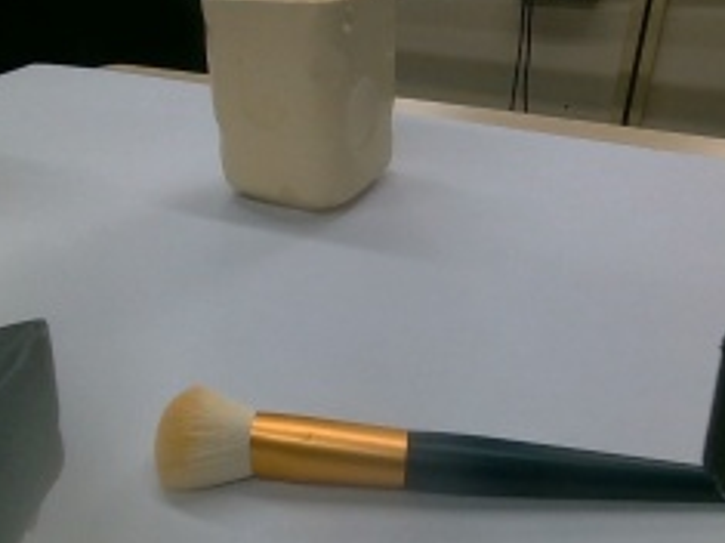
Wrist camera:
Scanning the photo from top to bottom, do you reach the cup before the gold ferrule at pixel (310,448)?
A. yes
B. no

A

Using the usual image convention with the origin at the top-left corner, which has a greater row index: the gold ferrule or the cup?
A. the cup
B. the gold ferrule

B

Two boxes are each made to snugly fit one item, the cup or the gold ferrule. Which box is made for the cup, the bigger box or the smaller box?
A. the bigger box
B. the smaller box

A

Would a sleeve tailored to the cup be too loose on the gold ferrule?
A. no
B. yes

B

